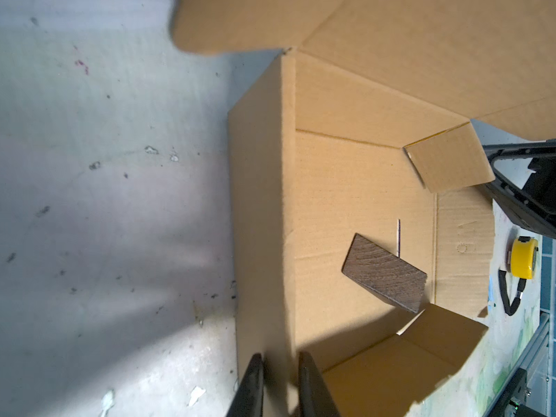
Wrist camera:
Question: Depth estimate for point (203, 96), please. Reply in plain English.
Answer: It's about 115 mm away.

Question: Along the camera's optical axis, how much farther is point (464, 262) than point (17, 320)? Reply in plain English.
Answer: My estimate is 127 mm.

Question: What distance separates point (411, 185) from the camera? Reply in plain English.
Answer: 195 mm, roughly.

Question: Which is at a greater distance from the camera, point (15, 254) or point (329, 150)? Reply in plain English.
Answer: Point (329, 150) is further away.

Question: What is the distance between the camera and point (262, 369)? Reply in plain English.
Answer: About 85 mm from the camera.

